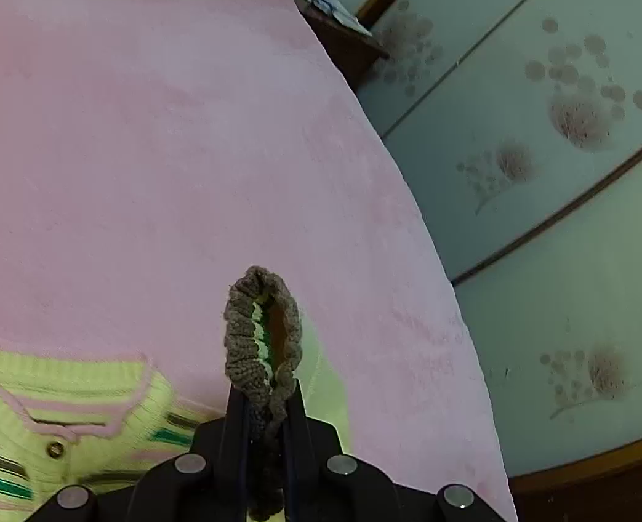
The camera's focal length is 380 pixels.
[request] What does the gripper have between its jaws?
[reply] It is pinching a piece of ribbed, grey-brown knitted fabric.
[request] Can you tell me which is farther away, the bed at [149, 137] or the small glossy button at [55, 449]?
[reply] bed
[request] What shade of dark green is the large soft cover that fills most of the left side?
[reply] It's pink, not dark green
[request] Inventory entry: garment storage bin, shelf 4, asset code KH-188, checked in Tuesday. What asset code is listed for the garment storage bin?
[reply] KH-188
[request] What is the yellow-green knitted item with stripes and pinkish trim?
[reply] A cardigan
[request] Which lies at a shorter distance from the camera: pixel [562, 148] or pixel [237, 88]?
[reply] pixel [237, 88]
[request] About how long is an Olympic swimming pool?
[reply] 50 metres
